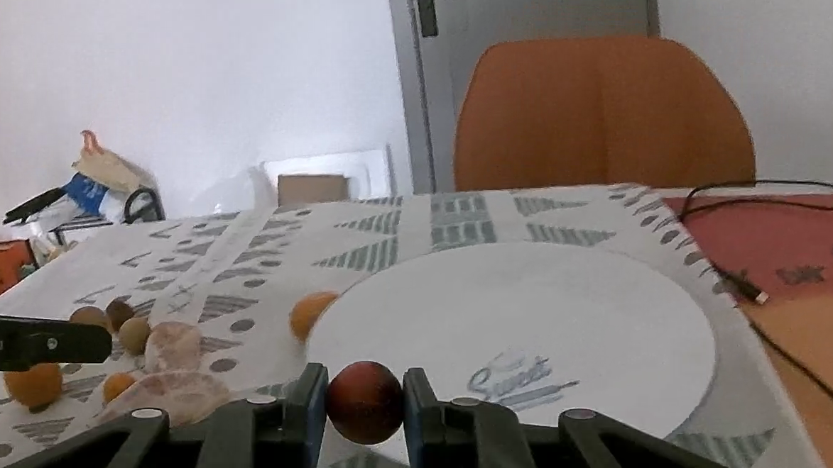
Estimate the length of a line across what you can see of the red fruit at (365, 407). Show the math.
True size ≈ 2.0 cm
Opposite edges: (365, 361), (365, 444)
Apparent size = 444 - 361 = 83 px
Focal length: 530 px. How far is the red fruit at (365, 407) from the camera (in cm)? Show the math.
Depth = focal length * true size / apparent size = 530 * 2.0 / 83 = 12.8 cm
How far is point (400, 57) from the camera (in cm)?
168.0
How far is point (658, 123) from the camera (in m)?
0.734
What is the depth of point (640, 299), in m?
0.276
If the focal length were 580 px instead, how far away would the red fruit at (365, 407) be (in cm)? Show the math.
Depth = focal length * true size / apparent size = 580 * 2.0 / 83 = 14.0 cm
